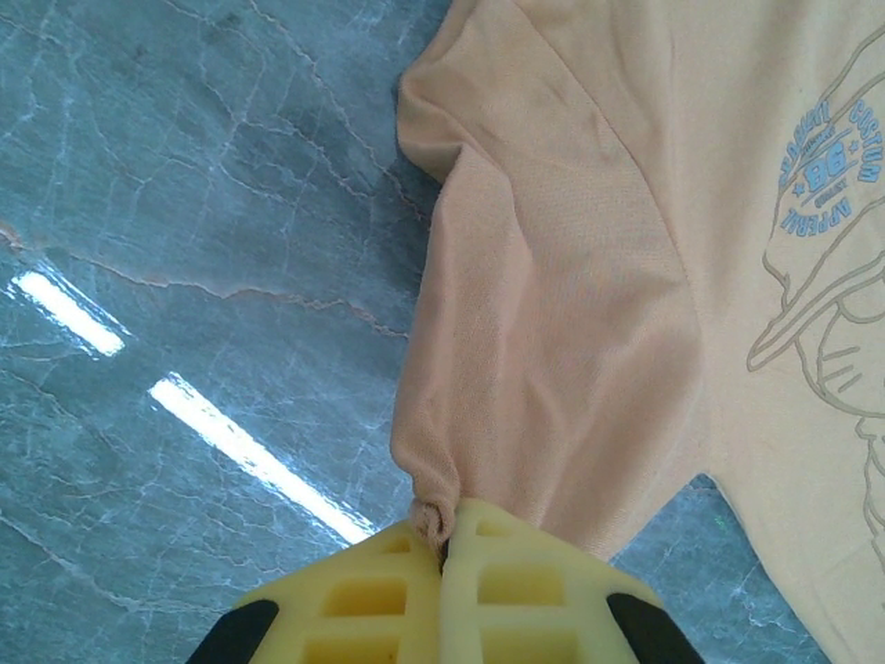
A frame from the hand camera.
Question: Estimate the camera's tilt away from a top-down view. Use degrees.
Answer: around 23°

